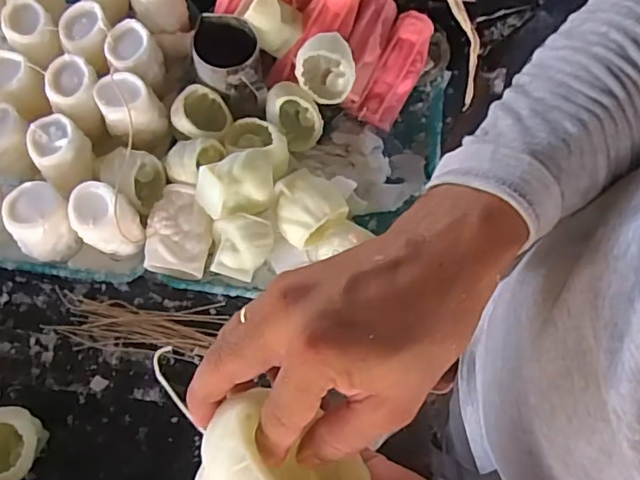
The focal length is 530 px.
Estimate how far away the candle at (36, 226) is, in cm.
63.7
